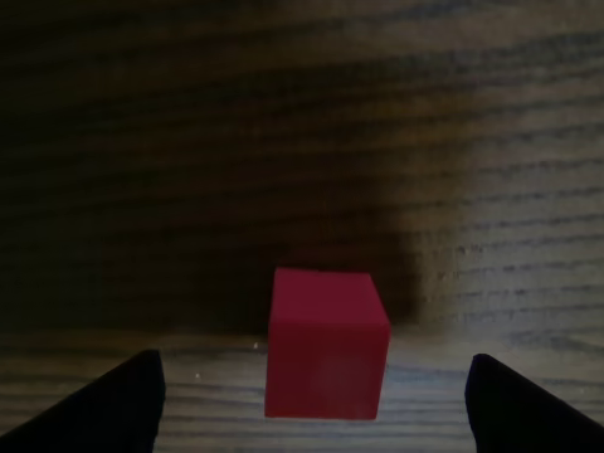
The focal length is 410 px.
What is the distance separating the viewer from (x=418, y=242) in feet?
0.363

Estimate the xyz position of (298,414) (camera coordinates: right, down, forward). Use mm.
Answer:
(-1, 41, 88)

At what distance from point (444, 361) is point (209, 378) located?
7.1cm

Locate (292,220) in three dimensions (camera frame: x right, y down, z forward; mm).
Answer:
(-2, -1, 107)

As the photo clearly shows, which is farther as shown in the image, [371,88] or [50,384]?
[50,384]

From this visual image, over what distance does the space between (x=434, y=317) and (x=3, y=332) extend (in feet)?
0.403

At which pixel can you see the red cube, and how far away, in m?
(327, 342), 0.084 m

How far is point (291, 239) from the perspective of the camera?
0.108 metres

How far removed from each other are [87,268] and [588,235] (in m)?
0.138

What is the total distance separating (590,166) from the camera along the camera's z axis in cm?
10.7

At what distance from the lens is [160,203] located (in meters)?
0.105

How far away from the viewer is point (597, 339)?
12.0 cm

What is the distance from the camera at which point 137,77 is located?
0.096 m

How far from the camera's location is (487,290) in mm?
115

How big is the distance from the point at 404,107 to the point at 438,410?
92 mm

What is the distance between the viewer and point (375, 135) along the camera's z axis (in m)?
0.101

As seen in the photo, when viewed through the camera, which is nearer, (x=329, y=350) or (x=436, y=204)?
(x=329, y=350)
